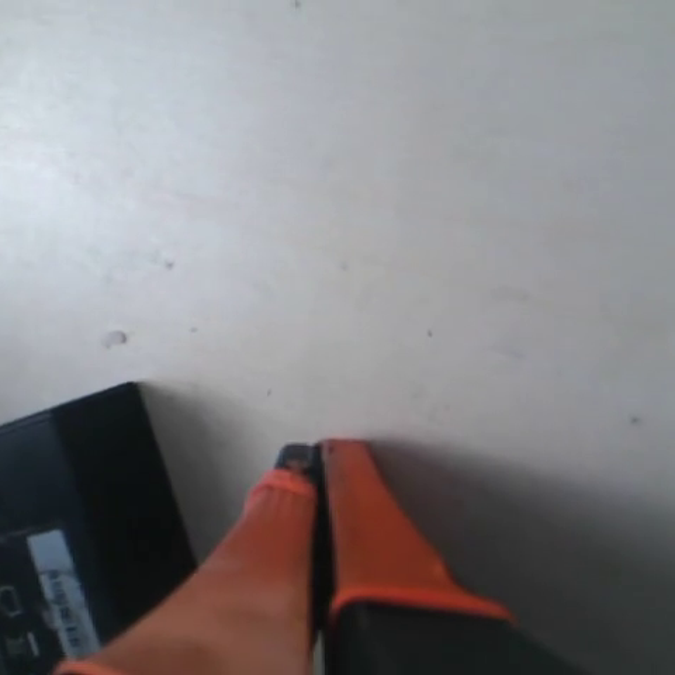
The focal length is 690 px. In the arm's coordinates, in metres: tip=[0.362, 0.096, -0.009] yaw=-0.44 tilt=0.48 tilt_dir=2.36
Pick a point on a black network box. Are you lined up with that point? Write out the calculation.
Black network box: pixel (40, 530)
Where the gripper would land: (340, 479)
Gap right in the picture ≈ -0.042 m
Gap up in the picture ≈ -0.005 m
Picture right, in the arm's axes = (cos(yaw), sin(yaw)) = (cos(-0.44), sin(-0.44)) = (0.905, -0.426)
Picture up, in the arm's axes = (-sin(yaw), cos(yaw)) = (0.426, 0.905)
Move = gap right · picture right + gap up · picture up = -0.042 · (0.905, -0.426) + (-0.005) · (0.426, 0.905) = (-0.040, 0.013) m
Target = tip + move = (0.362, 0.096) + (-0.040, 0.013) = (0.322, 0.109) m
Distance to move = √((-0.040)² + 0.013²) = 0.042 m
Lined up (within 0.02 m)? 0.042 ≥ 0.02, so no
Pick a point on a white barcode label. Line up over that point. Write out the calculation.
White barcode label: pixel (62, 589)
Where the gripper would land: (340, 479)
Gap right in the picture ≈ -0.037 m
Gap up in the picture ≈ -0.015 m
Picture right, in the arm's axes = (cos(yaw), sin(yaw)) = (cos(-0.44), sin(-0.44)) = (0.905, -0.426)
Picture up, in the arm's axes = (-sin(yaw), cos(yaw)) = (0.426, 0.905)
Move = gap right · picture right + gap up · picture up = -0.037 · (0.905, -0.426) + (-0.015) · (0.426, 0.905) = (-0.040, 0.002) m
Target = tip + move = (0.362, 0.096) + (-0.040, 0.002) = (0.322, 0.098) m
Distance to move = √((-0.040)² + 0.002²) = 0.040 m
Lined up before moving (within 0.02 m)? 0.040 ≥ 0.02, so no
